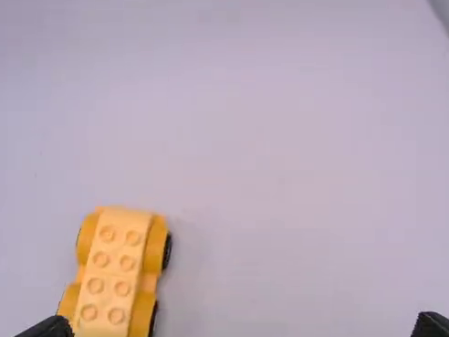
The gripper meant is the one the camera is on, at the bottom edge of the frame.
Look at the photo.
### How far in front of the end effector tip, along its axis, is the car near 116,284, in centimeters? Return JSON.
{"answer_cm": 10.1}

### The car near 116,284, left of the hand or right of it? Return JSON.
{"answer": "left"}

